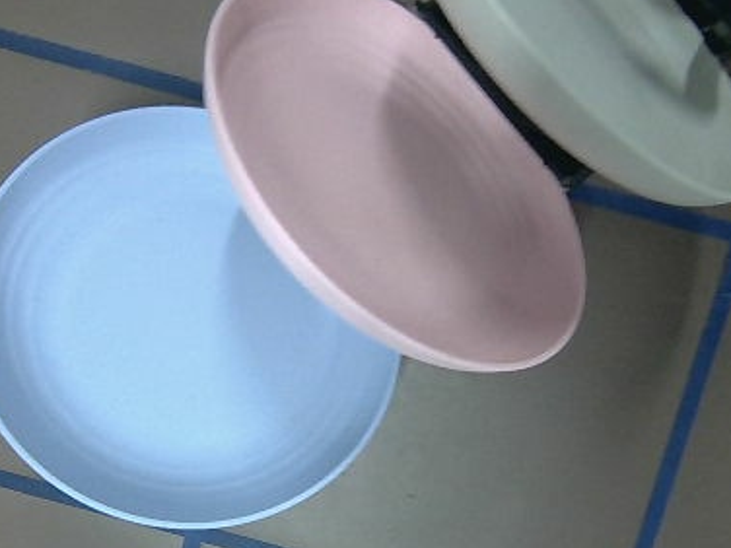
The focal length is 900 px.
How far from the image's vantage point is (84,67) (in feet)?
1.605

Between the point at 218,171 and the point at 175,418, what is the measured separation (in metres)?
0.126

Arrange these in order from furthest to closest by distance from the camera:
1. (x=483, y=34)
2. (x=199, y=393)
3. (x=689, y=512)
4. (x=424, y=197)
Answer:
(x=689, y=512) > (x=199, y=393) > (x=424, y=197) > (x=483, y=34)

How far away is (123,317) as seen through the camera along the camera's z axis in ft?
1.478

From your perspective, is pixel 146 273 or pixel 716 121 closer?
pixel 716 121

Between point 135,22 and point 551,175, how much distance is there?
0.232 m

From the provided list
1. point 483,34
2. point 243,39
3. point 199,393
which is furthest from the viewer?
point 199,393

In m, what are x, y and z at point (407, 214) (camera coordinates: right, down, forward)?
(0.018, -0.026, 0.403)

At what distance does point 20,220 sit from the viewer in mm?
420

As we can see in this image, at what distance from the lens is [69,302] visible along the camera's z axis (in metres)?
0.442

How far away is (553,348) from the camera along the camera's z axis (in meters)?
0.376

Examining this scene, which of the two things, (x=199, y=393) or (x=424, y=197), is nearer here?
(x=424, y=197)

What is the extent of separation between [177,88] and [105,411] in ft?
0.574

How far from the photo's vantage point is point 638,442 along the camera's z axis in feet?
1.597

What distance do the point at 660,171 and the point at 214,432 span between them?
24.2cm

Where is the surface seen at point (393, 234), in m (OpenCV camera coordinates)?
(0.012, -0.017, 0.390)

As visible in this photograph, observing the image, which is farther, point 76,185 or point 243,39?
point 76,185

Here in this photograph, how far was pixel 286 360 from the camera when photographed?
1.489 ft

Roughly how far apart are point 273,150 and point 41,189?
0.418 feet

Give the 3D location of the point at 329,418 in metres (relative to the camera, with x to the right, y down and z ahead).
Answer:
(-0.018, 0.071, 0.437)

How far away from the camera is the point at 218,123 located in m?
0.323

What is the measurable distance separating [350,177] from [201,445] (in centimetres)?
15.1

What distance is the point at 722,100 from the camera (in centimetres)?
43.0
